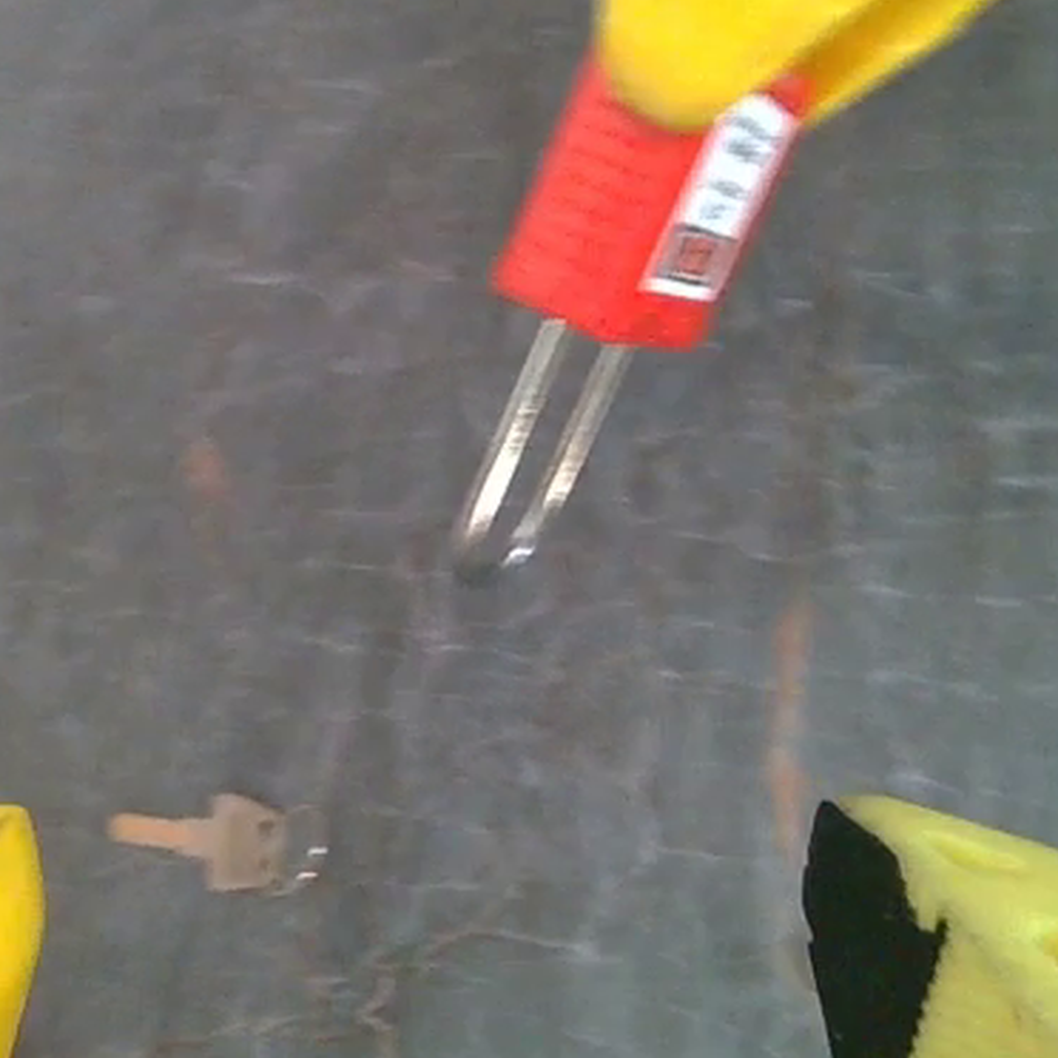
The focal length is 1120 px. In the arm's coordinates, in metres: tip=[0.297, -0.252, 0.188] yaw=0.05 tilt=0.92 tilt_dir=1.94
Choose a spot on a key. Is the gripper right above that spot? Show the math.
Key: pixel (240, 843)
Where the gripper would land: (723, 897)
Offset right in the picture ~ -0.117 m
Offset up in the picture ~ 0.015 m
Picture right, in the arm's axes = (cos(yaw), sin(yaw)) = (cos(0.05), sin(0.05)) = (0.999, 0.050)
Picture up, in the arm's axes = (-sin(yaw), cos(yaw)) = (-0.050, 0.999)
Move = offset right * picture right + offset up * picture up = -0.117 * (0.999, 0.050) + 0.015 * (-0.050, 0.999) = (-0.118, 0.009) m
Target = tip + move = (0.297, -0.252) + (-0.118, 0.009) = (0.179, -0.243) m
Length of the move = sqrt((-0.118)**2 + 0.009**2) = 0.118 m
Lined up (within 0.02 m)? 0.118 >= 0.02, so no
